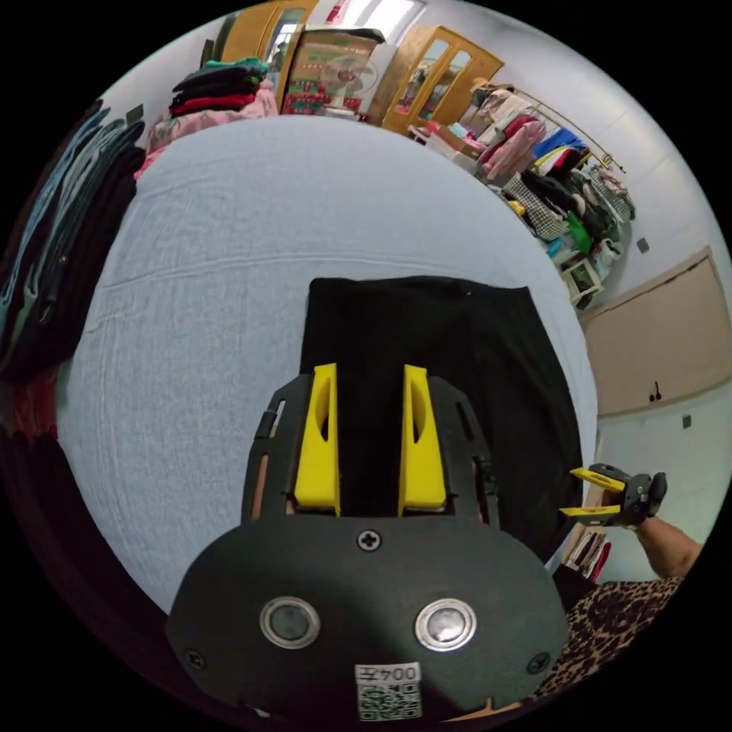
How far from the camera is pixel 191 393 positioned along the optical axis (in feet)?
0.484

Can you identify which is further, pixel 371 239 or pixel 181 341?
pixel 371 239

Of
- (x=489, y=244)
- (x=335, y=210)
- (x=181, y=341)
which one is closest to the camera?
(x=181, y=341)

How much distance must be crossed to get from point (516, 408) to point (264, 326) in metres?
0.316

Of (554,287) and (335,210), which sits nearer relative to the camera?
(335,210)

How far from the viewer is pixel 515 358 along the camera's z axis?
0.265 m

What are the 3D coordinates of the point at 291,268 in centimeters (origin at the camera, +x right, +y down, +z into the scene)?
(-8.0, -10.8, 20.1)

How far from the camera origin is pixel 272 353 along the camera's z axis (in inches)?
7.02

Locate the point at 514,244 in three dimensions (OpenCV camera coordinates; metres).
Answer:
(0.350, -0.307, 0.393)

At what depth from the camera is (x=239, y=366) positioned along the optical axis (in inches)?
6.56

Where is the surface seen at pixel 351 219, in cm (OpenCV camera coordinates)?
(-2.2, -20.1, 24.3)

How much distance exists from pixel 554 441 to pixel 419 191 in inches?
20.14

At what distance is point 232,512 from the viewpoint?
5.40 inches

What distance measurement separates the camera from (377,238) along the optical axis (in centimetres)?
24.8

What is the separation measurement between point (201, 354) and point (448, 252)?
342 millimetres

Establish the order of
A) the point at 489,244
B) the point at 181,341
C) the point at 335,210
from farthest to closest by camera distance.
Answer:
the point at 489,244 → the point at 335,210 → the point at 181,341

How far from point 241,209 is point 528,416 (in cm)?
47.9

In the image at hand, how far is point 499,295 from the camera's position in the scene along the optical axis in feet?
0.951

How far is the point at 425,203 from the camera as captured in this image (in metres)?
0.309

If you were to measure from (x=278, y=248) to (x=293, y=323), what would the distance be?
97 millimetres

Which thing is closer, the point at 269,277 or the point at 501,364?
the point at 269,277

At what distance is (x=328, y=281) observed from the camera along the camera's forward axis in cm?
21.0

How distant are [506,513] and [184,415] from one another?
37.6 cm
